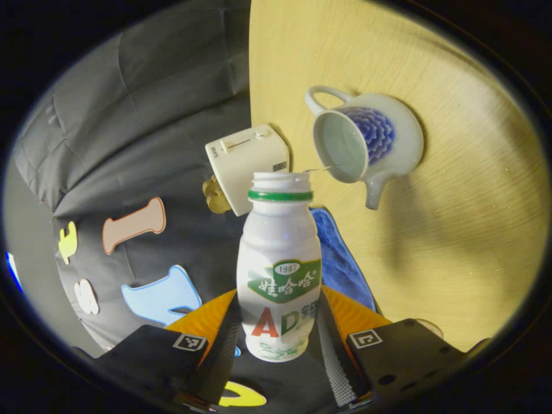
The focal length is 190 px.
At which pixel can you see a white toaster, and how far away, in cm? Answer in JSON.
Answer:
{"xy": [248, 164], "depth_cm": 38.9}

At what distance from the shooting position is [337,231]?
37.7cm

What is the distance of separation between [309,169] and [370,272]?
275 mm

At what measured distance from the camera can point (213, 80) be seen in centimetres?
49.2

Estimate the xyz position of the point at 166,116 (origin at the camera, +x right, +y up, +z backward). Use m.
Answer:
(-0.425, 0.403, -0.547)

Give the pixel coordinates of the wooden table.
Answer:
(450, 230)

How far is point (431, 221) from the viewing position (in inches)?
6.10

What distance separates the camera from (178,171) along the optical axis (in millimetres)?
629

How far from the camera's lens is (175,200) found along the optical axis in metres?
0.578

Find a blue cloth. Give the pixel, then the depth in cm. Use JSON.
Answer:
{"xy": [339, 259], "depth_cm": 37.6}

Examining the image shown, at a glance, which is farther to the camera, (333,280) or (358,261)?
(333,280)

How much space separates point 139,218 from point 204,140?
425mm

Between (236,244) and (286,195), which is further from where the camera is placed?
(236,244)

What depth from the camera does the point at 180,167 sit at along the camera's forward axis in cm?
63.5

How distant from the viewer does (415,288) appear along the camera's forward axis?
0.658ft

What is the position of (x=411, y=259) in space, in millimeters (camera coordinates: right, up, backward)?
(194, -84, -201)

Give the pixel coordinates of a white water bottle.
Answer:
(278, 269)

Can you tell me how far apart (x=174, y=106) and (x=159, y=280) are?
691 millimetres

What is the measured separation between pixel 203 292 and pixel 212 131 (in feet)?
2.188

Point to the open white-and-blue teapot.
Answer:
[399, 135]

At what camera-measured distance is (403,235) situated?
8.17 inches

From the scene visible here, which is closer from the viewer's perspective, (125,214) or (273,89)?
(273,89)
